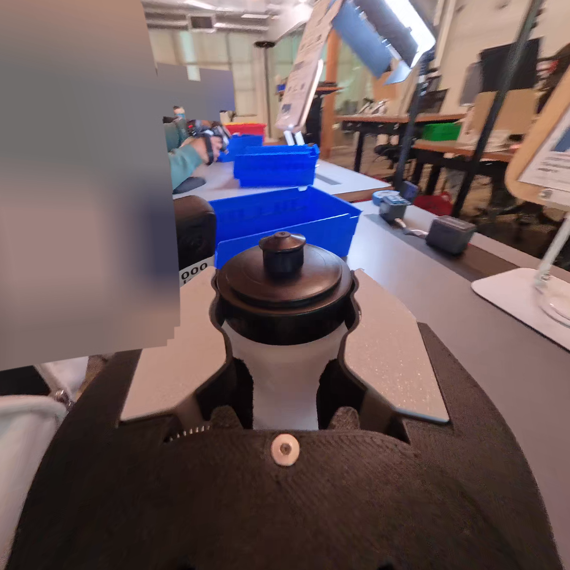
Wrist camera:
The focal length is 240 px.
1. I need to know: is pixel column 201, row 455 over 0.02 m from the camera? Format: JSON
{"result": true}
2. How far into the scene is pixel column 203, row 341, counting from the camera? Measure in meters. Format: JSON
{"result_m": 0.080}
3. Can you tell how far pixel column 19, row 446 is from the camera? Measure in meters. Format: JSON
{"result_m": 0.154}
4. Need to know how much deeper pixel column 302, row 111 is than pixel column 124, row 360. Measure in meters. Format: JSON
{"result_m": 0.849}
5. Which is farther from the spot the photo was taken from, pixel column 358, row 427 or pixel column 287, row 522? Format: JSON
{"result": "pixel column 358, row 427"}
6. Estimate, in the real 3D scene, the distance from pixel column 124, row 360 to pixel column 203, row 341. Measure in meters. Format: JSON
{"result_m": 0.023}
